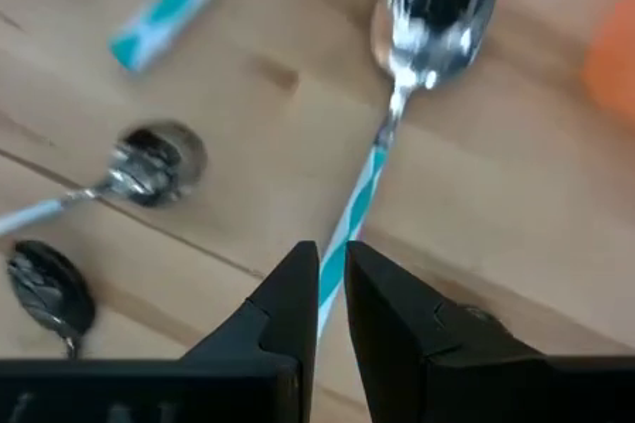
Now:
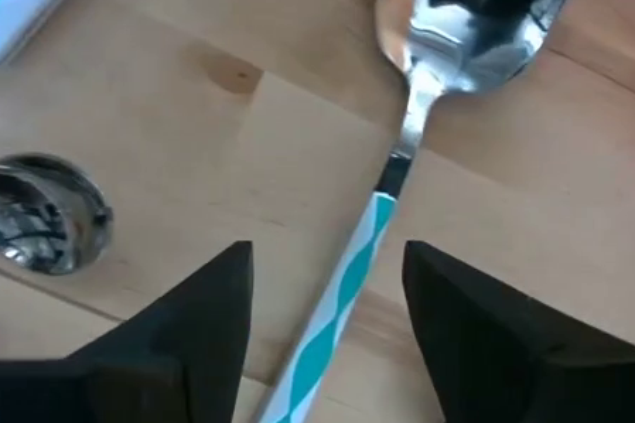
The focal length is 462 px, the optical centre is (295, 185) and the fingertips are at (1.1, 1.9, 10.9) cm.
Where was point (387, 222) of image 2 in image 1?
[381, 167]
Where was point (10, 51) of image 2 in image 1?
[150, 62]
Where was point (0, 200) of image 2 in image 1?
[134, 151]
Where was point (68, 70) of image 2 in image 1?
[180, 75]
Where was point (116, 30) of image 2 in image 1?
[211, 50]
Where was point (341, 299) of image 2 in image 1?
[352, 223]
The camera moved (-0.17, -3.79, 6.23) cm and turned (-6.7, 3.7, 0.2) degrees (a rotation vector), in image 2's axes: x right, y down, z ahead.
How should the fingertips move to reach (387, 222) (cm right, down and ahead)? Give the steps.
Same point in image 1: (381, 167)
Lens distortion: small
With the camera's turn undone = (381, 167) rotated by (6.7, -3.7, -0.2) degrees = (351, 113)
Disparity in y = 113 - 222 = -109 px
Pixels from centre = 113 - 185 = -72 px
Depth = (focal length * move down - pixels from centre * move ahead) / disparity = (462 * (-3.79) - (-72) * 6.23) / (-109) = (-1750.98 - (-448.56)) / (-109) = -1302.42 / (-109) = 11.9 cm
Right of the camera = (x - centre x) * depth / focal length = (387 - 295) * 11.9 / 462 = 2.4 cm
Down from the camera = (y - centre y) * depth / focal length = (222 - 185) * 11.9 / 462 = 1.0 cm
From the fingertips = (right, down, depth) - fingertips = (2.4, 1.0, 11.9) - (1.1, 1.9, 10.9) = (1.3, -0.9, 1.0) cm
Between the fingers? maybe
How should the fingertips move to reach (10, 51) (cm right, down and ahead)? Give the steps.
Same point in image 1: (150, 62)
Lens distortion: small
With the camera's turn undone = (150, 62) rotated by (6.7, -3.7, -0.2) degrees = (109, -1)
Disparity in x = 109 - 10 = 99 px
Pixels from centre = 109 - 295 = -186 px
Depth = (focal length * move right - pixels from centre * move ahead) / disparity = (462 * (-0.17) - (-186) * 6.23) / 99 = (-78.54 - (-1158.78)) / 99 = 1080.24 / 99 = 10.9 cm
Right of the camera = (x - centre x) * depth / focal length = (10 - 295) * 10.9 / 462 = -6.7 cm
Down from the camera = (y - centre y) * depth / focal length = (51 - 185) * 10.9 / 462 = -3.2 cm
From the fingertips = (right, down, depth) - fingertips = (-6.7, -3.2, 10.9) - (1.1, 1.9, 10.9) = (-7.8, -5.1, 0.0) cm
Between the fingers? no
